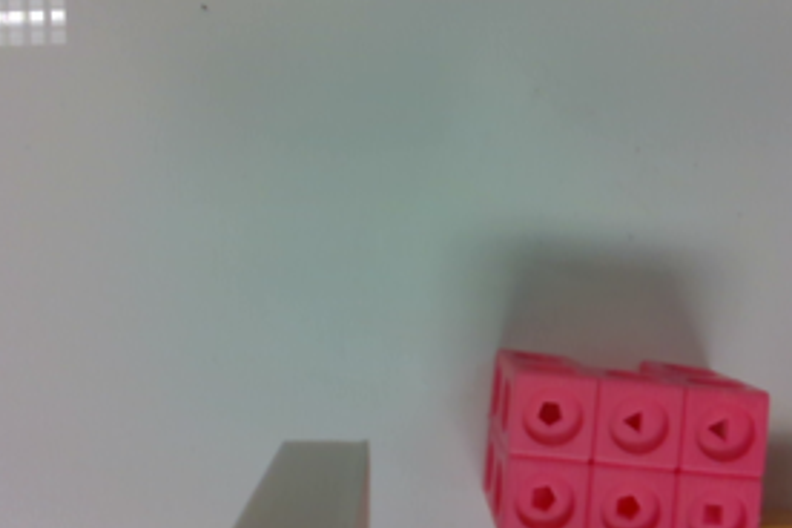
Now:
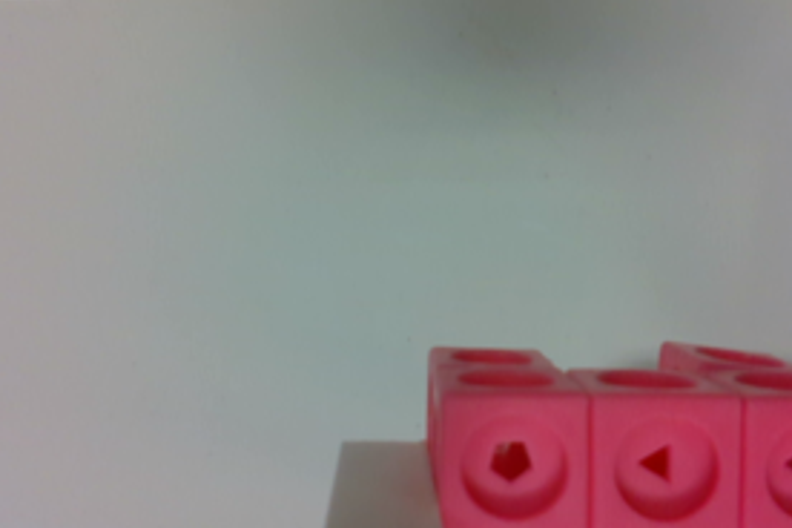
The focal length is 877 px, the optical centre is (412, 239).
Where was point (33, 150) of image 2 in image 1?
[41, 206]
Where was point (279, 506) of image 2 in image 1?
out of view
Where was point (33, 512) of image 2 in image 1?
out of view
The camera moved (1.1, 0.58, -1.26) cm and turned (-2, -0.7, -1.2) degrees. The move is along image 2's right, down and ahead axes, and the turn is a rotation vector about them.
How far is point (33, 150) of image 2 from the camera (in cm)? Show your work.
Same point in image 1: (41, 206)
Lens distortion: small
Without the rotation = (41, 206) rotated by (2, 0.7, 1.2) degrees = (54, 168)
Parallax in x = 54 - 33 = 21 px
Pixels from centre = 54 - 412 = -358 px
Depth = (focal length * move right - pixels from centre * move ahead) / parallax = (877 * 1.1 - (-358) * (-1.26)) / 21 = (964.7 - 451.08) / 21 = 513.62 / 21 = 24.5 cm
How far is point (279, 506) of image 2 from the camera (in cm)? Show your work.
Same point in image 1: out of view, so can't triangulate
Depth by eye: about 25.8 cm
